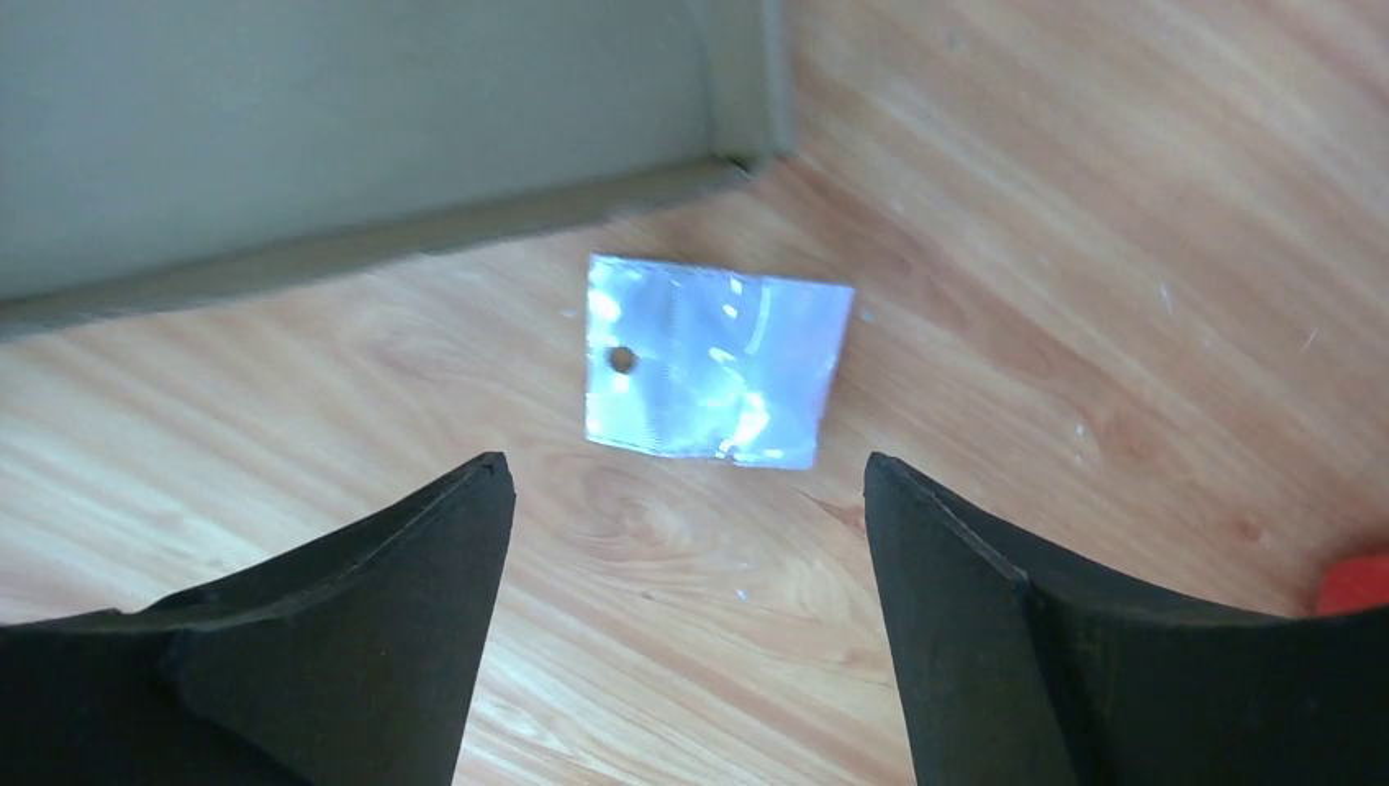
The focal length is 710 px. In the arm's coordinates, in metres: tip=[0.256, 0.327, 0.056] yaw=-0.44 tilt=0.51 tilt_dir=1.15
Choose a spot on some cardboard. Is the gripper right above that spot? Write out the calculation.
Cardboard: pixel (257, 146)
Going straight down, the gripper lands at: (668, 402)
Error right in the picture ≈ -0.098 m
Error up in the picture ≈ 0.067 m
Picture right, in the arm's axes = (cos(yaw), sin(yaw)) = (cos(-0.44), sin(-0.44)) = (0.905, -0.426)
Picture up, in the arm's axes = (-sin(yaw), cos(yaw)) = (0.426, 0.905)
Move = error right · picture right + error up · picture up = -0.098 · (0.905, -0.426) + 0.067 · (0.426, 0.905) = (-0.060, 0.102) m
Goal = tip + move = (0.256, 0.327) + (-0.060, 0.102) = (0.196, 0.429) m
Length of the move = √((-0.060)² + 0.102²) = 0.118 m
Lined up (within 0.02 m)? 0.118 ≥ 0.02, so no
